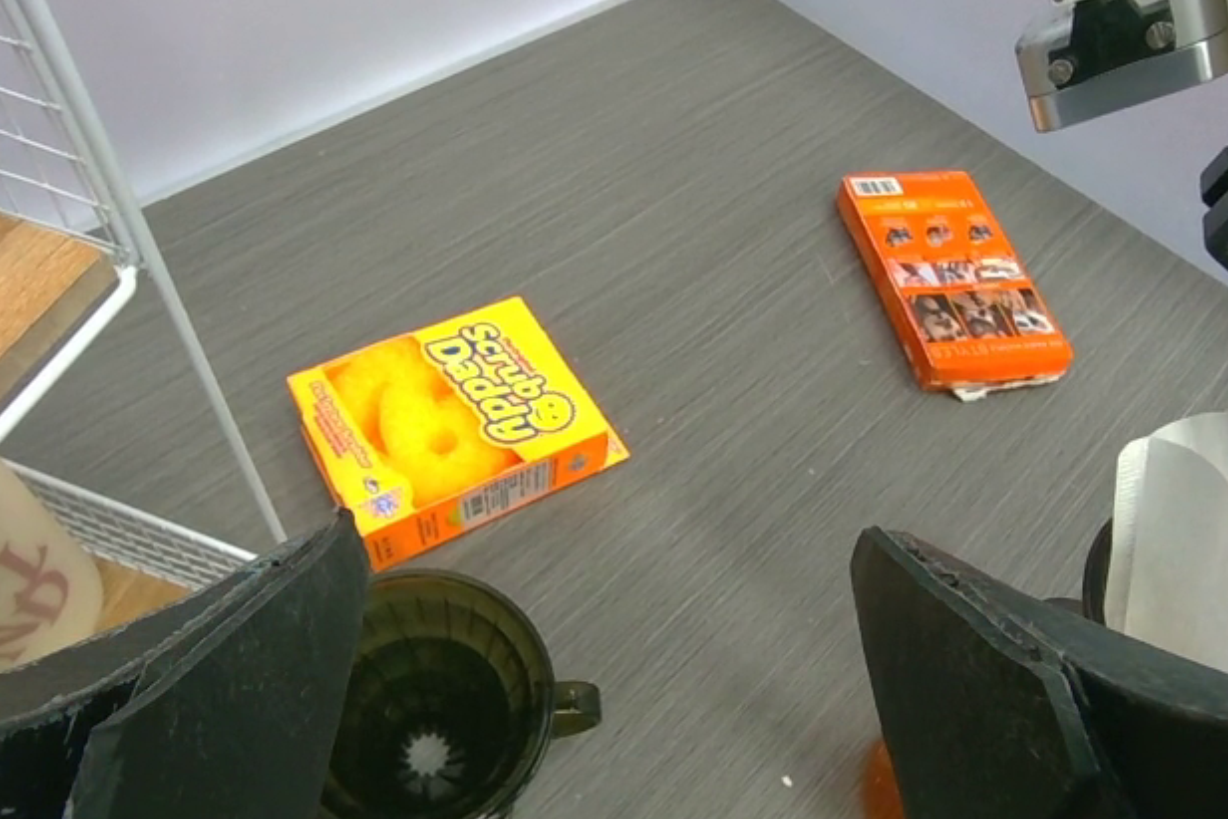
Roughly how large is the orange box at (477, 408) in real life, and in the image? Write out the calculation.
Actual size ≈ 13.5 cm
Opposite edges: (325, 478), (567, 368)
Size in pixels = sqrt((567 - 325)^2 + (478 - 368)^2) = 266 px
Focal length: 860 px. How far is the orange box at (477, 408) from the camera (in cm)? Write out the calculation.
Depth = focal length * actual size / size in pixels = 860 * 13.5 / 266 = 43.6 cm
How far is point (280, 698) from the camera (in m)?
0.111
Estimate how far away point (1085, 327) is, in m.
0.591
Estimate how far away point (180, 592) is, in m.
0.400
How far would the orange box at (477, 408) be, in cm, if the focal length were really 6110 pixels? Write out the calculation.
Depth = focal length * actual size / size in pixels = 6110 * 13.5 / 266 = 310.1 cm
